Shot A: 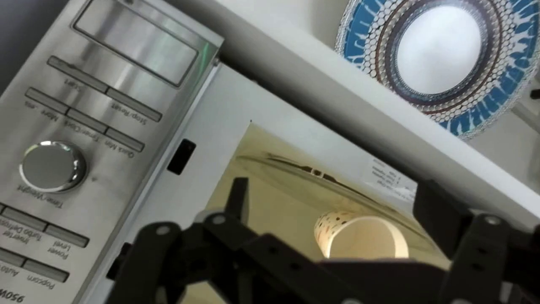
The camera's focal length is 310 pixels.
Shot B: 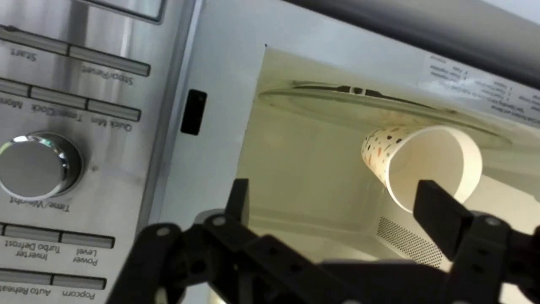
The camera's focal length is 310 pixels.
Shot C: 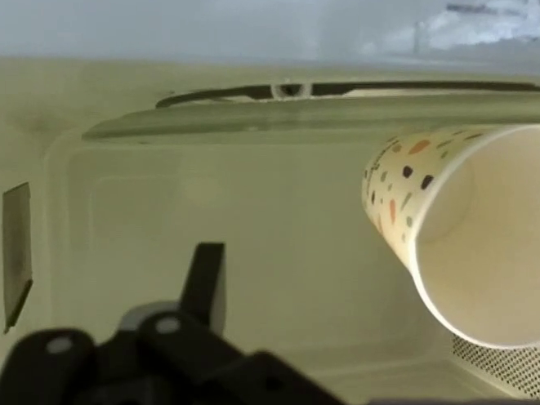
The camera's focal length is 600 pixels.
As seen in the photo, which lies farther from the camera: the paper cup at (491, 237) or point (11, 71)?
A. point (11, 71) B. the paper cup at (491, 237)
B. the paper cup at (491, 237)

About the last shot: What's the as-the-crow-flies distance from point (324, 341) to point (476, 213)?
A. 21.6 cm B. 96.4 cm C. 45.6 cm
A. 21.6 cm

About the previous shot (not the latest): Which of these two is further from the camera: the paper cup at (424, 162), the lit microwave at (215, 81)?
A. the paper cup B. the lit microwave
A. the paper cup

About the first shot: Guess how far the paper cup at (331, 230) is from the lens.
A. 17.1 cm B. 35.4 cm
B. 35.4 cm

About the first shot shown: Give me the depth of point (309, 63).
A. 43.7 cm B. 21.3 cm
B. 21.3 cm

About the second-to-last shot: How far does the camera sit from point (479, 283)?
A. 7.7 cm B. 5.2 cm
A. 7.7 cm

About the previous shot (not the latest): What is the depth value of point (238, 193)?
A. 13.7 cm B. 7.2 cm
A. 13.7 cm

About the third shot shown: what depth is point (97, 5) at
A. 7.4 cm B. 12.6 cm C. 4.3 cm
B. 12.6 cm

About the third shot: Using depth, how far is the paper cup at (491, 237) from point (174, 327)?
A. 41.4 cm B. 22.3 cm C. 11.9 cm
B. 22.3 cm

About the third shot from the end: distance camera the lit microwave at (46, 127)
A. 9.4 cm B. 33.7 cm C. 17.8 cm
C. 17.8 cm

